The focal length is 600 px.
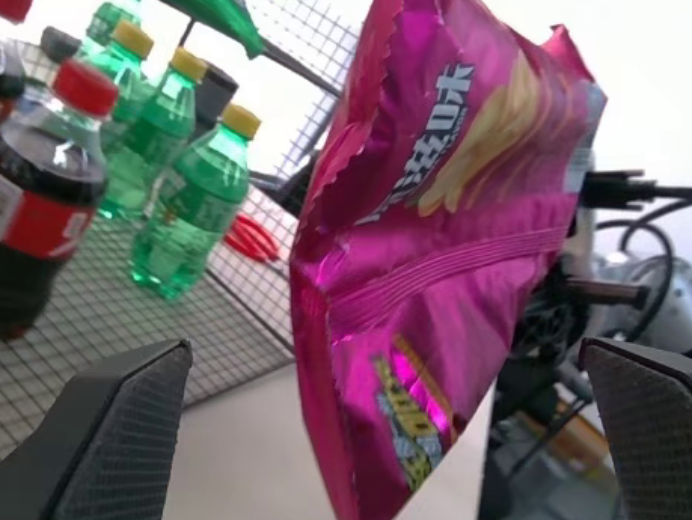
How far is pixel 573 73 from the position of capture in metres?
0.220

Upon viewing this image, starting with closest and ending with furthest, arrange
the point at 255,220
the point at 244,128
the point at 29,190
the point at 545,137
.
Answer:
the point at 545,137, the point at 29,190, the point at 244,128, the point at 255,220

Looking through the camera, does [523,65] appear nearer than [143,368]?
No

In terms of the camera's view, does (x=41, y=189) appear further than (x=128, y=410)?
Yes

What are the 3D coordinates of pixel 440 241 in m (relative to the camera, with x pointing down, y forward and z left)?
(-0.005, 0.167, -0.026)

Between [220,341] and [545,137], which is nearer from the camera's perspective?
[545,137]

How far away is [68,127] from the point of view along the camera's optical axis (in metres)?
0.289

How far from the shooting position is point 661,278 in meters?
0.392

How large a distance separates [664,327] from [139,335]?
35.6 cm

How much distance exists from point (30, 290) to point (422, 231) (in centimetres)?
24.3

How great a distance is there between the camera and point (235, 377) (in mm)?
437

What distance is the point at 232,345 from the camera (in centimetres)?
47.4

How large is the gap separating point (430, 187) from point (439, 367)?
0.050 metres

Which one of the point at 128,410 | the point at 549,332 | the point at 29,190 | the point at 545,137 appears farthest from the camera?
the point at 549,332

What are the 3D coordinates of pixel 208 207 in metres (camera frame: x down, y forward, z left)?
(-0.038, 0.439, 0.102)

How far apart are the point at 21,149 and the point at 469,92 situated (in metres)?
0.227

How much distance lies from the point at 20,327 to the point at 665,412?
1.098 ft

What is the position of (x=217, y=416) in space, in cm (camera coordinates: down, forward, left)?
(10.5, 38.6, 8.5)

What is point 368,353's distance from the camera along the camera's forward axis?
0.468 ft

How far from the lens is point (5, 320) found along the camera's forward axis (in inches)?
12.33

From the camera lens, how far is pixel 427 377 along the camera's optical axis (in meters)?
0.159

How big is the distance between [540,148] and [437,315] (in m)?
0.072

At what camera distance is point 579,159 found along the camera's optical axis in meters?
0.233
